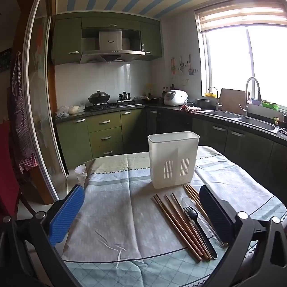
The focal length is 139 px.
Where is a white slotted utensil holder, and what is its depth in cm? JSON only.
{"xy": [173, 159], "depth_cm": 38.2}
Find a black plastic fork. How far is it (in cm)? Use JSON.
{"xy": [198, 227], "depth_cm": 26.7}
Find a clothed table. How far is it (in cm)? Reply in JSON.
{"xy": [109, 203], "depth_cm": 37.0}
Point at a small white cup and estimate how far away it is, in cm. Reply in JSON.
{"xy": [80, 174], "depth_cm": 146.9}
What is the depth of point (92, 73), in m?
1.956
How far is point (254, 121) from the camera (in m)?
1.003
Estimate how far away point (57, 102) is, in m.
1.837
